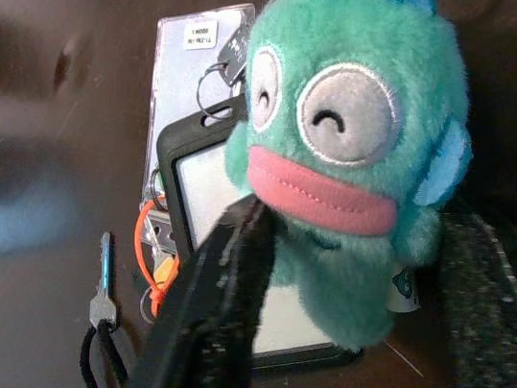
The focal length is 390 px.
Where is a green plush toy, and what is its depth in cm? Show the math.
Location: (352, 145)
Edge pixels: (248, 121), (466, 168)
Size in the image = sqrt((466 - 248)**2 + (168 - 121)**2) = 223 px
True size ~ 5.1 cm
Depth = focal length * true size / size in the image = 390 * 5.1 / 223 = 8.9 cm
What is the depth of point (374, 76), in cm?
7.8
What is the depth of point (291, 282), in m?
0.103
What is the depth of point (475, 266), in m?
0.076
